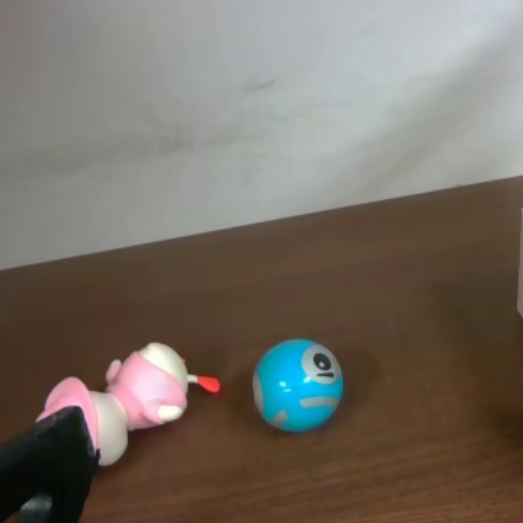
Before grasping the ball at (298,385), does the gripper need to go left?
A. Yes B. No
A
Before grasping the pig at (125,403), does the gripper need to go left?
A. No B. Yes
B
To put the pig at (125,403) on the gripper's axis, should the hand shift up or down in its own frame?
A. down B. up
A
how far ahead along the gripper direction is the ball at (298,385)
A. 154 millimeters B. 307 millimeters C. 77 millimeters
A
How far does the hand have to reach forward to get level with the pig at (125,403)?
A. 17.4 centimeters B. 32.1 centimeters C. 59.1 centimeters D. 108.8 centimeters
A
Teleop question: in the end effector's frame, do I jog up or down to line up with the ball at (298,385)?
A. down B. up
A
